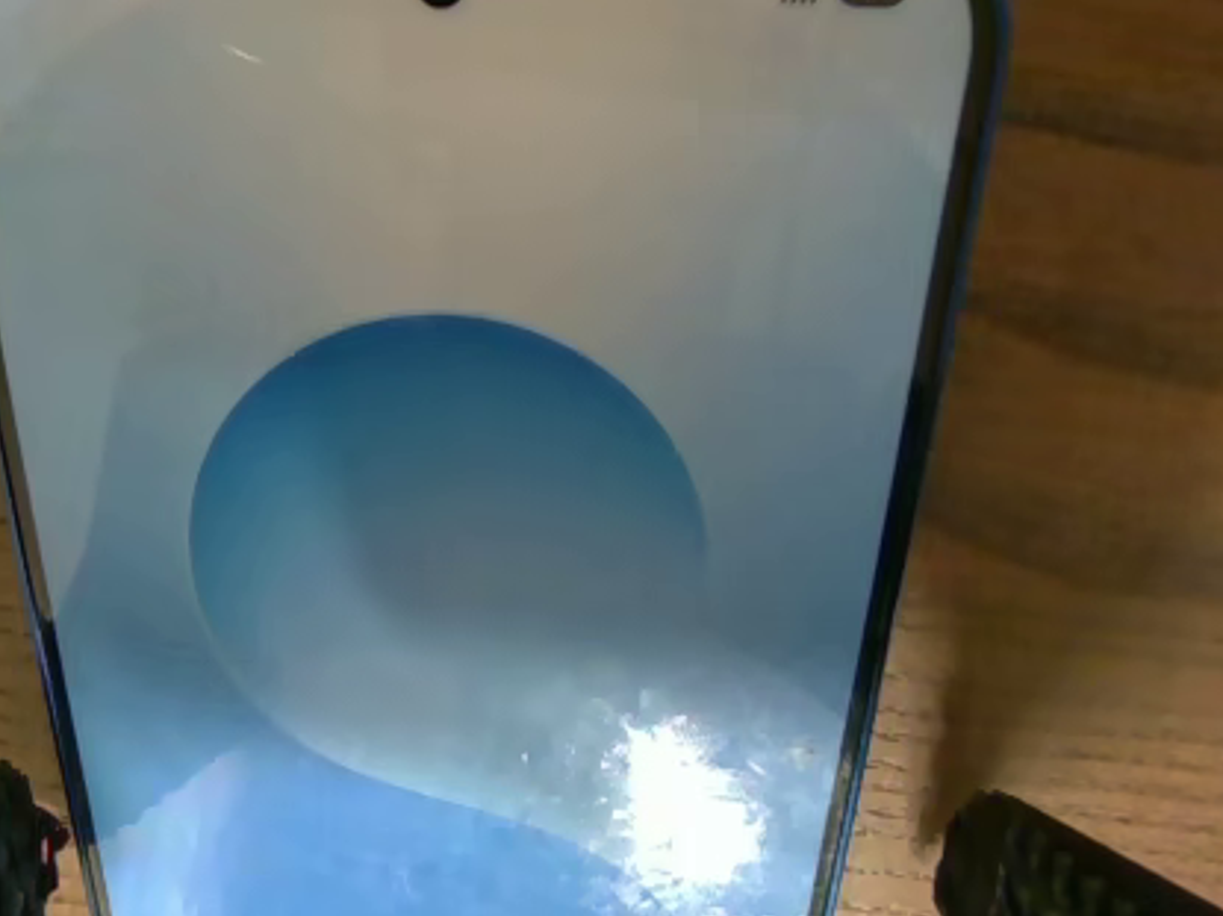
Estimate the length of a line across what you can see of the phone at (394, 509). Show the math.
Actual size ≈ 7.5 cm
Edge pixels: (13, 509), (912, 509)
Apparent size = 912 - 13 = 899 px
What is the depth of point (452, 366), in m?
0.073
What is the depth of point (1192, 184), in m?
0.074
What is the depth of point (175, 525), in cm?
8.0
